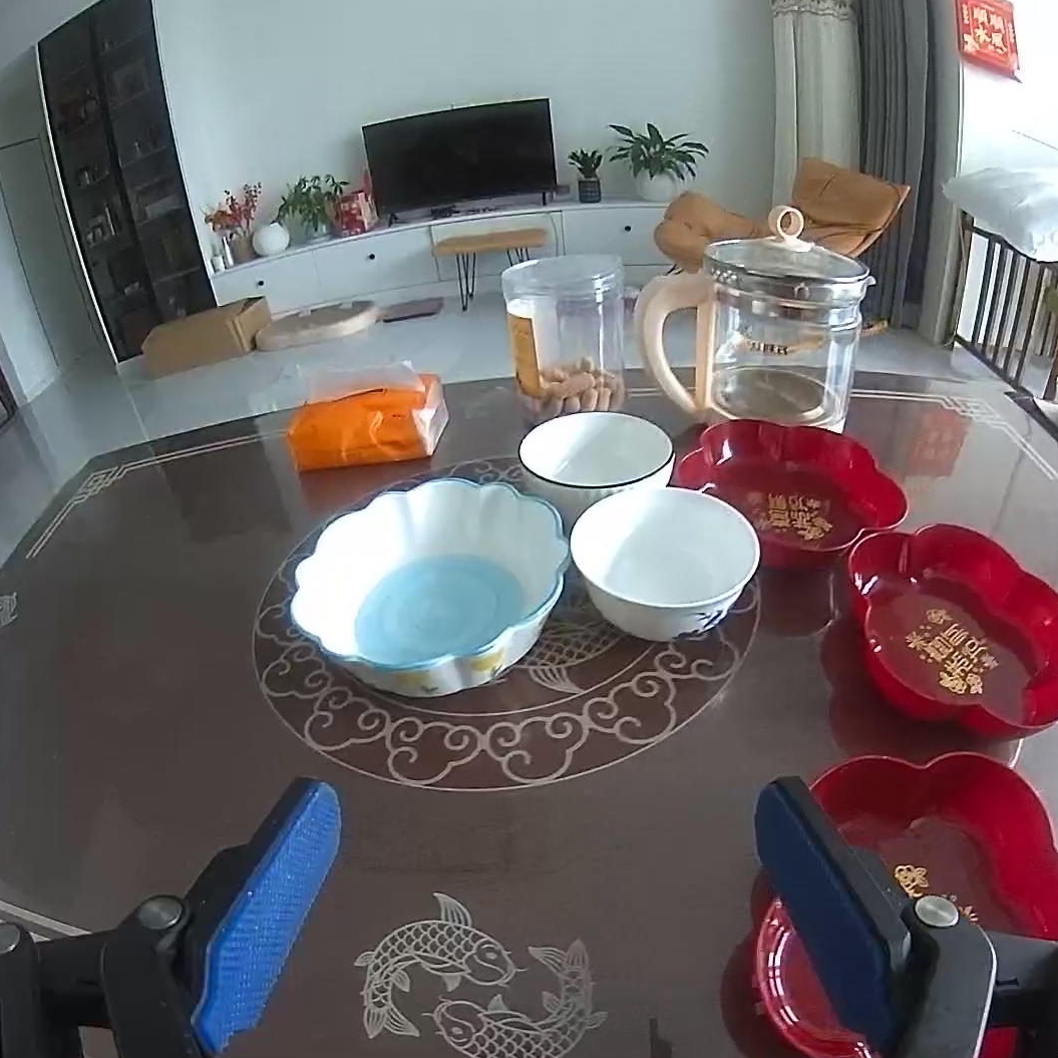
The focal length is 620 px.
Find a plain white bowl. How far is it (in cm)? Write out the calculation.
Pixel: (666, 561)
Opposite edges: (586, 580), (758, 538)
Apparent size = √((758 − 586)² + (580 − 538)²) = 177 px
Physical size ≈ 10.8 cm
Distance = focal length × physical size / apparent size = 620 × 10.8 / 177 = 37.8 cm
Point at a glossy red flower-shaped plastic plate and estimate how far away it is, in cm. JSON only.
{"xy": [973, 642], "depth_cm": 34.0}
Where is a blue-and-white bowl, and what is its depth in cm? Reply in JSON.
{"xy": [426, 588], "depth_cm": 41.7}
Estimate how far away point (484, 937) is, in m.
0.259
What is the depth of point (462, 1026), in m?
0.228
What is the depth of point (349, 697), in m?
0.366
